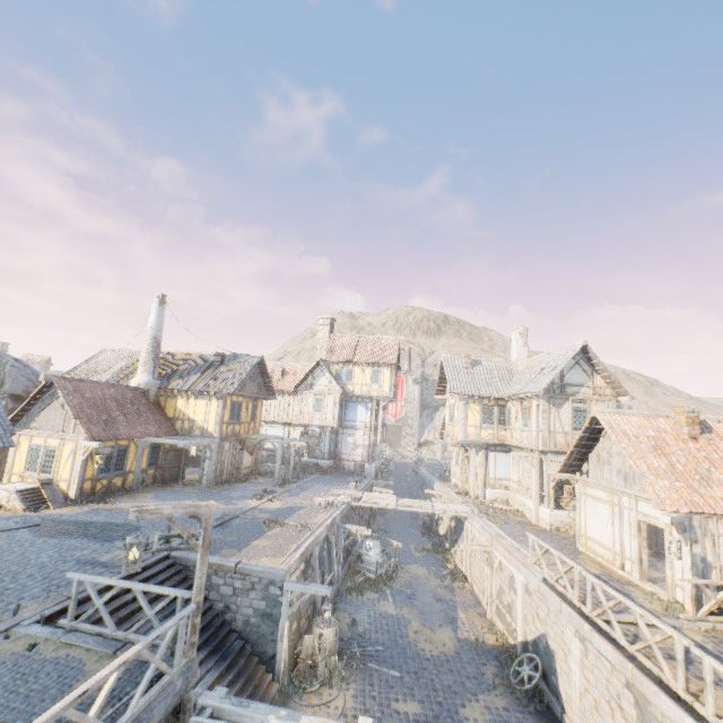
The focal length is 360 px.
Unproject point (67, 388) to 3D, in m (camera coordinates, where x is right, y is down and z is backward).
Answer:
(-14.55, 1.31, -17.88)

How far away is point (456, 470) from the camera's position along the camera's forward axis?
30.7 meters

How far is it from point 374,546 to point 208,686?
33.9 feet

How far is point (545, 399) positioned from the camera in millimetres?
19750

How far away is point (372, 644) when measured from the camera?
44.0ft

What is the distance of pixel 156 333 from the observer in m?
23.9

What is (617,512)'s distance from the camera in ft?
45.5

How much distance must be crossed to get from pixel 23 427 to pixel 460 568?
2434 centimetres

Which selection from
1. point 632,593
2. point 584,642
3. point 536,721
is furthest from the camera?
point 632,593

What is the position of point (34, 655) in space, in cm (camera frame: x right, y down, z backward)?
(-628, 565, -694)

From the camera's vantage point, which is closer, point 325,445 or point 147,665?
point 147,665

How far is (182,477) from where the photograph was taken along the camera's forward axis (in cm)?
2292

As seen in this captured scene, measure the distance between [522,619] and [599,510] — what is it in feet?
17.7

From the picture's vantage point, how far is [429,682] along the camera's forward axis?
1167 centimetres

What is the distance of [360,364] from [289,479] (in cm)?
1196

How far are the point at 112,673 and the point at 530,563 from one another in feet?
42.8

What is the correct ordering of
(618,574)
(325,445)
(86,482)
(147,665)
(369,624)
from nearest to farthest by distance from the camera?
(147,665), (618,574), (369,624), (86,482), (325,445)

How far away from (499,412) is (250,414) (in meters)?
17.7

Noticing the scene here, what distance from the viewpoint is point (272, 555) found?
1272 cm

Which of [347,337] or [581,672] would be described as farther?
[347,337]

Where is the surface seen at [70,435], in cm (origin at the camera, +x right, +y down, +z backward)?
(-1396, 355, -1734)

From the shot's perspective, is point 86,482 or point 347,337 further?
point 347,337

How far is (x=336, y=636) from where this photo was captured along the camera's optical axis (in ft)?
41.9
